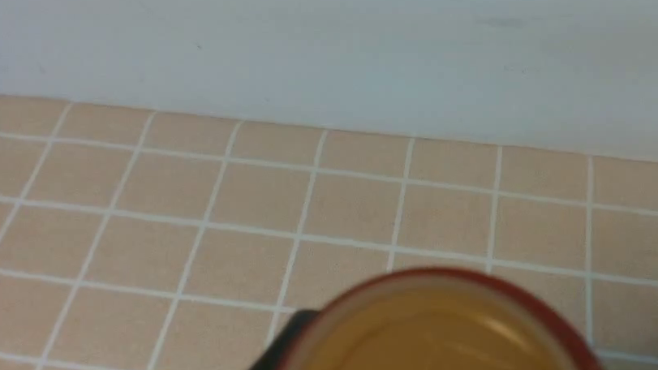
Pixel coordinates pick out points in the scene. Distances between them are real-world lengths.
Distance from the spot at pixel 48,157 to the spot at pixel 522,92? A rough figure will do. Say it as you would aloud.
Twenty-six centimetres.
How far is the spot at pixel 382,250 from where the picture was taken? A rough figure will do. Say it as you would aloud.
Thirty-seven centimetres.
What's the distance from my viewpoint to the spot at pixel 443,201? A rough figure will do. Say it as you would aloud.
Thirty-eight centimetres.
